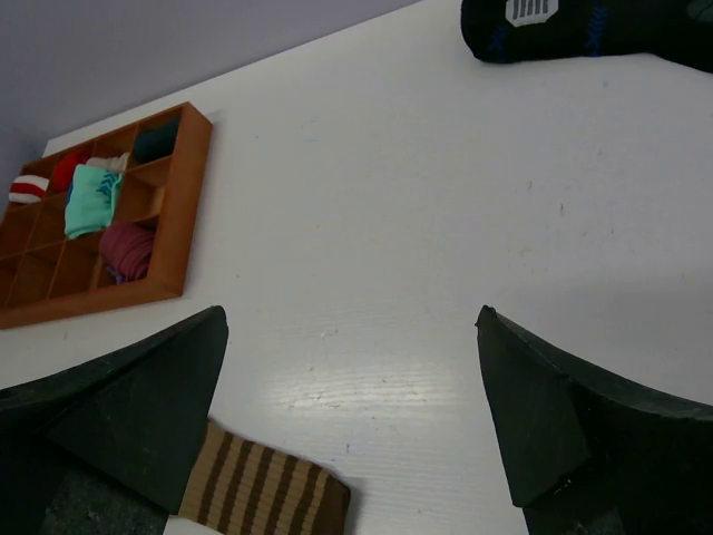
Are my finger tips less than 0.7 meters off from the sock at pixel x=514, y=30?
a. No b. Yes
b.
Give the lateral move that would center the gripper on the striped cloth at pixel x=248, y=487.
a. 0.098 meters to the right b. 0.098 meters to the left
b.
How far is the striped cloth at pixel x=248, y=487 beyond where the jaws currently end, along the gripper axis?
0.013 meters
